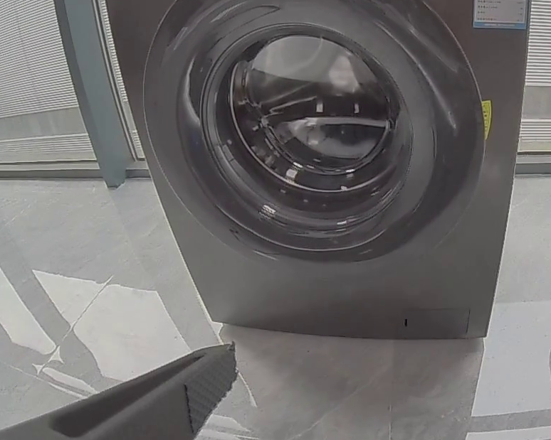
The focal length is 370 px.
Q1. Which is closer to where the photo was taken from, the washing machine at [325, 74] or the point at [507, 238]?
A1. washing machine at [325, 74]

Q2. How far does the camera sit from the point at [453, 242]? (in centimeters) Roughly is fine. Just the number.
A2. 53

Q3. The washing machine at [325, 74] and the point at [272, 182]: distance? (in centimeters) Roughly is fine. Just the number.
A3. 20

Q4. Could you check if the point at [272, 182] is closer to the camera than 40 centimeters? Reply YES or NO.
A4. NO

